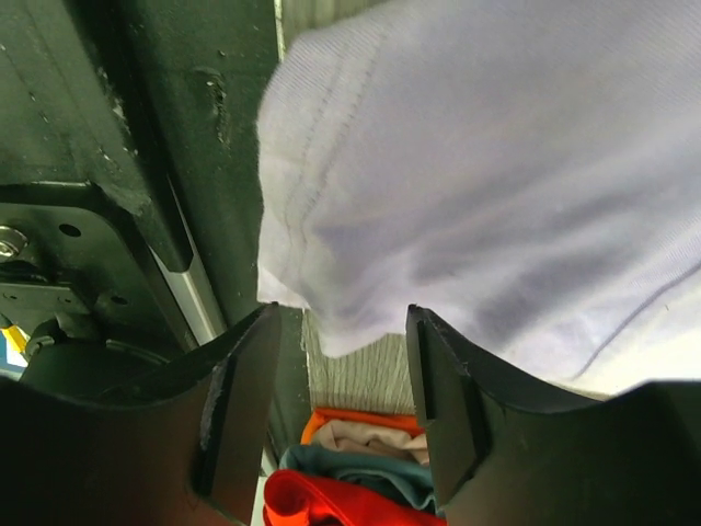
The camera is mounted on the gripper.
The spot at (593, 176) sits 118 mm from the camera.
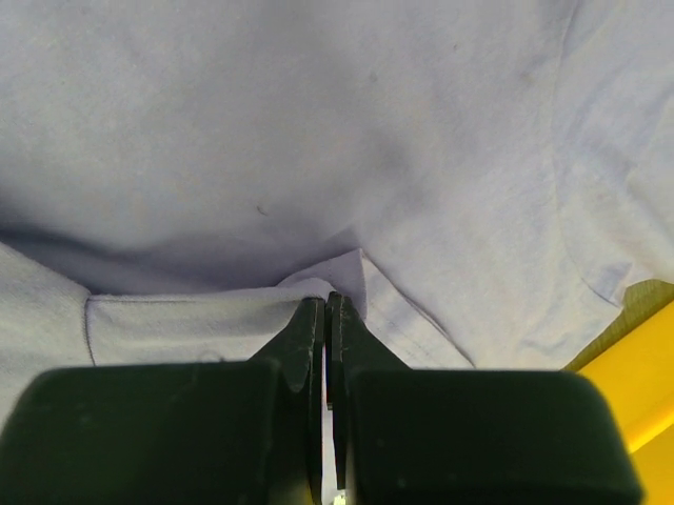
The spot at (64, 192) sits 128 mm from the camera.
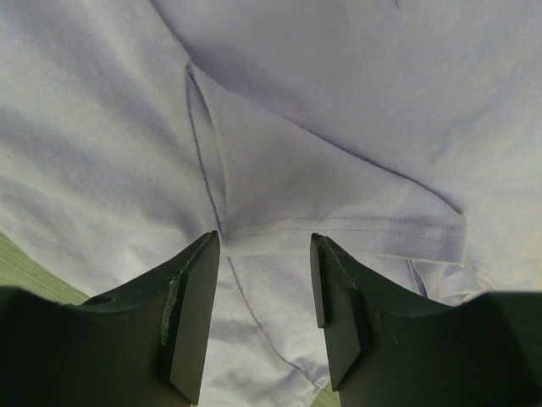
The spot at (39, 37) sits 115 mm from the camera.
